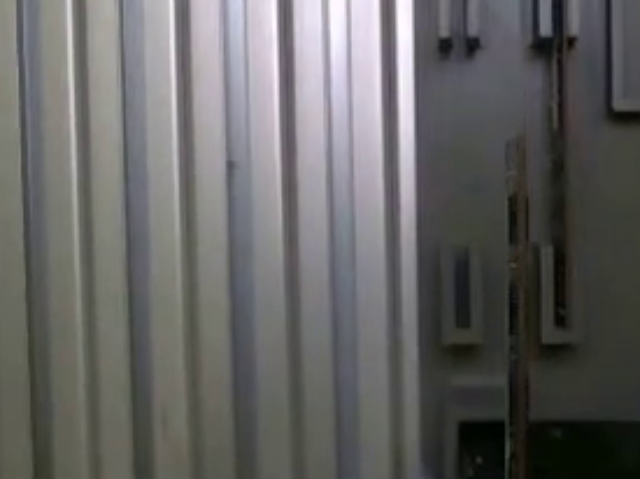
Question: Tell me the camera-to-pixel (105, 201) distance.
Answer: 36.6 cm

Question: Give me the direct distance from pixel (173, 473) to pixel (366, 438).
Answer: 7.6 cm

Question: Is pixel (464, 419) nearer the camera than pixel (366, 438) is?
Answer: Yes

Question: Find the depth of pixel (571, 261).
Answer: 32.8 cm

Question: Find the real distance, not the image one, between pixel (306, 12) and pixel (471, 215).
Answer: 10.0 cm

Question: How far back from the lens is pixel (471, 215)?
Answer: 34.3 cm

